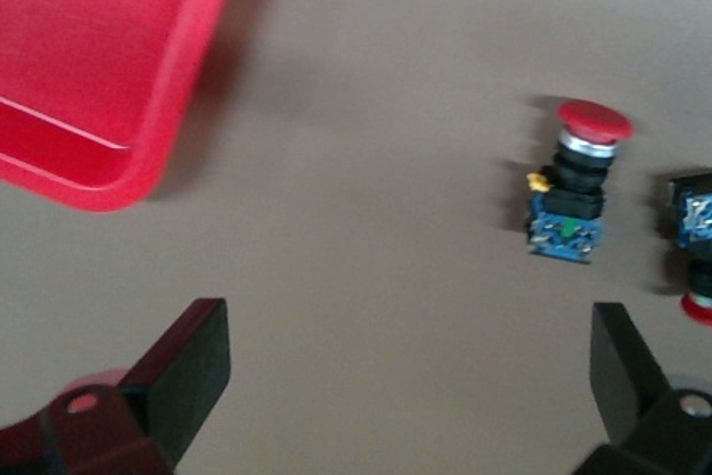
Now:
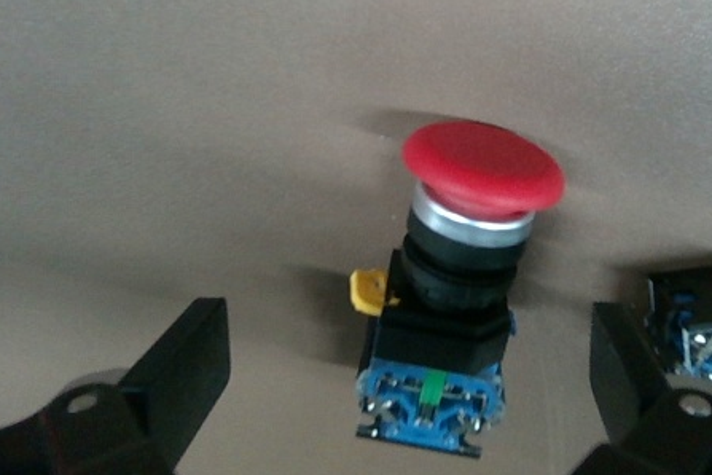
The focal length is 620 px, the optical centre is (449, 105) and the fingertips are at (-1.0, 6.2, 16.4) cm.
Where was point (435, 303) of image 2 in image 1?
[571, 185]
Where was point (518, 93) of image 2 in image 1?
[606, 87]
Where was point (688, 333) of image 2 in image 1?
[690, 200]
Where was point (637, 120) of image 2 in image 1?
[665, 100]
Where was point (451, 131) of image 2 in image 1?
[576, 105]
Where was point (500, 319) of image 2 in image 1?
[600, 196]
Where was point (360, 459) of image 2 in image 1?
[532, 266]
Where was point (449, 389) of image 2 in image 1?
[577, 229]
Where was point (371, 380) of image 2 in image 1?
[538, 224]
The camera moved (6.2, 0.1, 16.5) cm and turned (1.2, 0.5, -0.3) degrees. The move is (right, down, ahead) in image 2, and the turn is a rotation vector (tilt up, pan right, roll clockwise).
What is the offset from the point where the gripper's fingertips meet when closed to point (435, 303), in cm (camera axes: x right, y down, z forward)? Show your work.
Match in image 1: (571, 185)
Lens distortion: small
Without the rotation = (571, 185) rotated by (-1.2, -0.5, 0.3) degrees = (565, 199)
Parallax in x = 565 - 435 = 130 px
Pixels from centre = 565 - 449 = 116 px
Depth = (focal length * move right - pixels from centre * move ahead) / parallax = (620 * 6.2 - 116 * 16.5) / 130 = (3844 - 1914) / 130 = 1930 / 130 = 14.8 cm
Right of the camera = (x - centre x) * depth / focal length = (435 - 449) * 14.8 / 620 = -0.3 cm
Down from the camera = (y - centre y) * depth / focal length = (303 - 105) * 14.8 / 620 = 4.7 cm
Offset = (right, down, depth) - fingertips = (-0.3, 4.7, 14.8) - (-1.0, 6.2, 16.4) = (0.7, -1.5, -1.6) cm
Is that point where the fingertips would close? maybe
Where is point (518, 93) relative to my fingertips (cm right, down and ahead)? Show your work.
Match in image 1: (606, 87)
Lens distortion: small
Without the rotation = (606, 87) rotated by (-1.2, -0.5, 0.3) degrees = (600, 101)
Parallax in x = 600 - 518 = 82 px
Pixels from centre = 600 - 449 = 151 px
Depth = (focal length * move right - pixels from centre * move ahead) / parallax = (620 * 6.2 - 151 * 16.5) / 82 = (3844 - 2491.5) / 82 = 1352.5 / 82 = 16.5 cm
Right of the camera = (x - centre x) * depth / focal length = (518 - 449) * 16.5 / 620 = 1.8 cm
Down from the camera = (y - centre y) * depth / focal length = (93 - 105) * 16.5 / 620 = -0.3 cm
Offset = (right, down, depth) - fingertips = (1.8, -0.3, 16.5) - (-1.0, 6.2, 16.4) = (2.8, -6.5, 0.1) cm
Is that point where the fingertips would close? no
